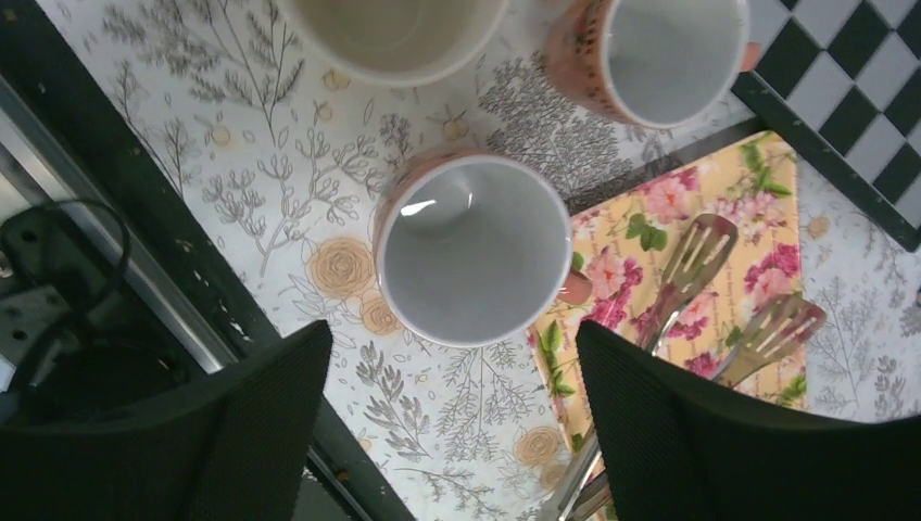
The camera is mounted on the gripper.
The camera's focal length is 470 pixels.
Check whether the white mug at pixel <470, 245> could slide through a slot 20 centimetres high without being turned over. yes
